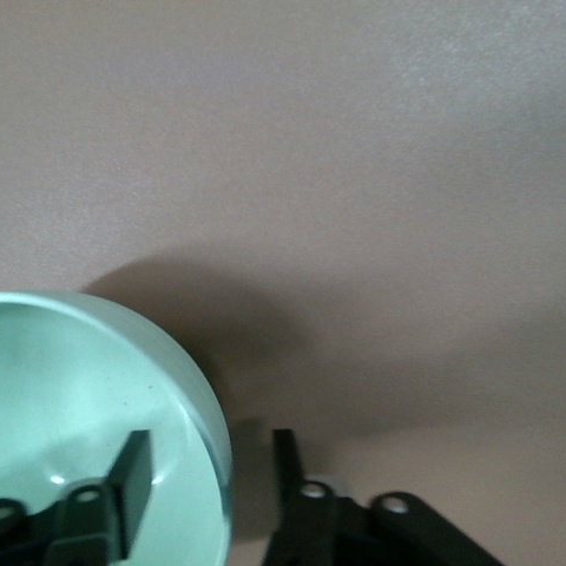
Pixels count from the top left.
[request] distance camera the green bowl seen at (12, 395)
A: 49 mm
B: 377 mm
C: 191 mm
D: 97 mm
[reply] C: 191 mm
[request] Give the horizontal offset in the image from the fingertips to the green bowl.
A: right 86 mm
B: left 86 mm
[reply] B: left 86 mm
